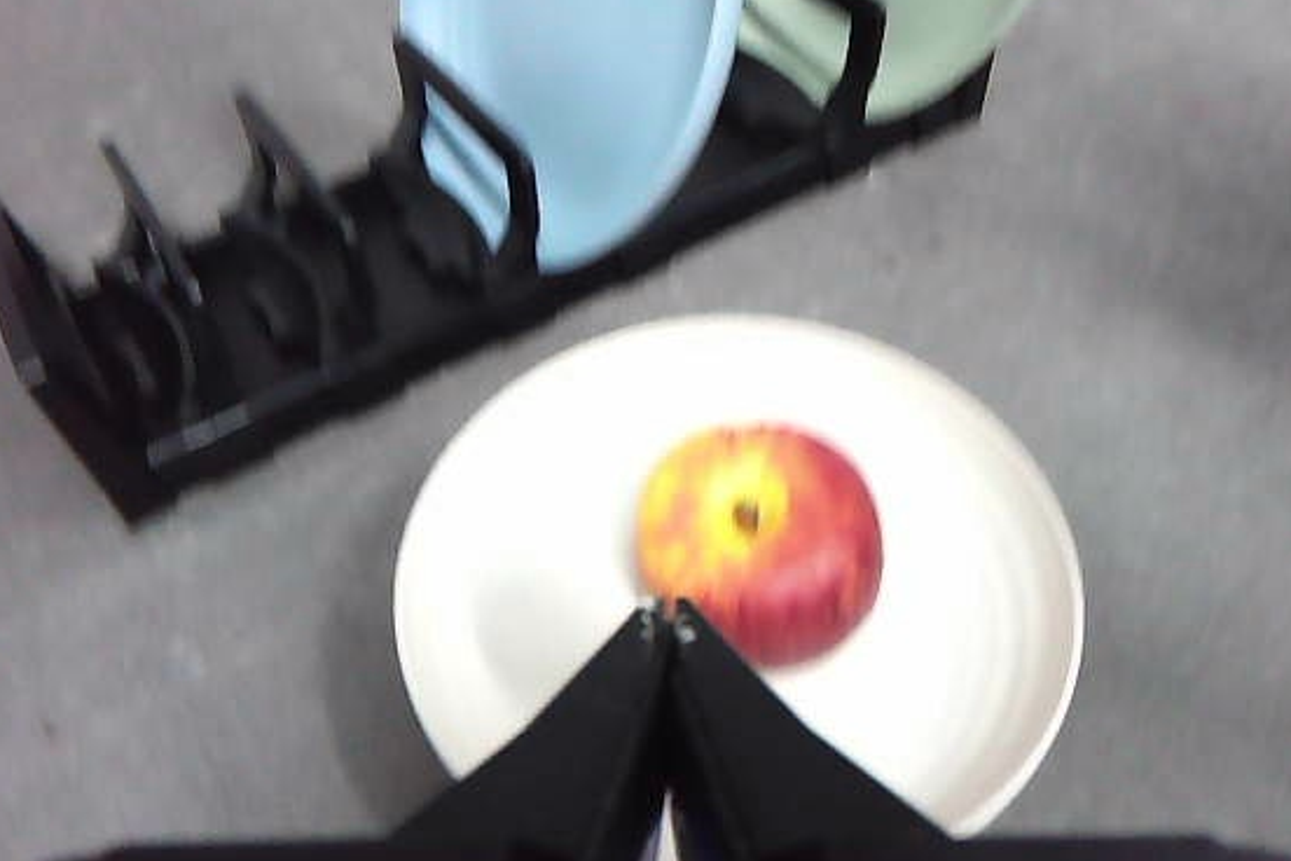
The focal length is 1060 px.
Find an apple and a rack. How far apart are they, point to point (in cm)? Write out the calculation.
Apple: pixel (758, 529), depth: about 31.9 cm
Rack: pixel (209, 347), depth: about 39.1 cm
Offset in the image plane: about 20.4 cm
Depth offset = 39.1 - 31.9 = 7.2 cm
Straight-line distance = sqrt(offset in the image plane^2 + depth offset^2) = sqrt(20.4^2 + 7.2^2) = 21.6 cm
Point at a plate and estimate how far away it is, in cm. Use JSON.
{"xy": [946, 693], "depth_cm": 30.6}
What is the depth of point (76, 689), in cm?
33.0
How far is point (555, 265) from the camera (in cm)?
40.5
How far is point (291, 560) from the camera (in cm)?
35.8
